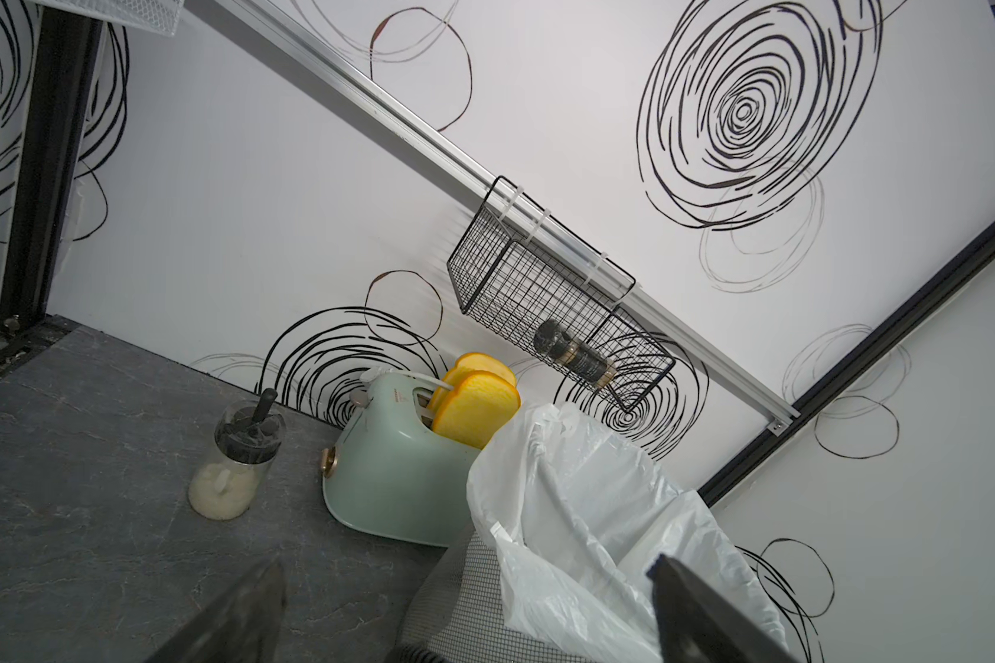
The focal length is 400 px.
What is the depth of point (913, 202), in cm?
63.2
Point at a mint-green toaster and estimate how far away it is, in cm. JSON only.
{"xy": [395, 471], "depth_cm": 45.3}
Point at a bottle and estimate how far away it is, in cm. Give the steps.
Pixel: (553, 343)
Opposite edges: (537, 329), (608, 382)
Size in the image = √((608 - 537)² + (382 - 329)²) = 89 px
True size ≈ 11.1 cm
Depth = focal length · true size / size in the image = 400 · 11.1 / 89 = 49.9 cm
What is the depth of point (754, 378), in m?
0.73
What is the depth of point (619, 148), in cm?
53.2
